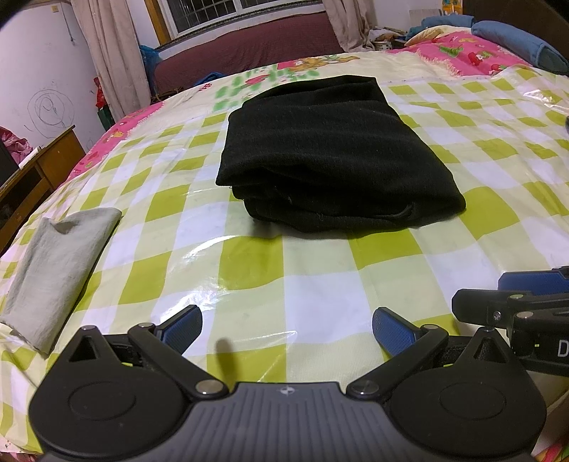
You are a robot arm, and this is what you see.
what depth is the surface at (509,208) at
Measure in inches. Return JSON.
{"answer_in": 7.1}
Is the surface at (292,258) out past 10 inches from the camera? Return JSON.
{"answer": false}
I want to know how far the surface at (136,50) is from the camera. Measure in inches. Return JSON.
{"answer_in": 64.8}
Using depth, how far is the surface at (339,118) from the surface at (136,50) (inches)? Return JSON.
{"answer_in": 101.3}
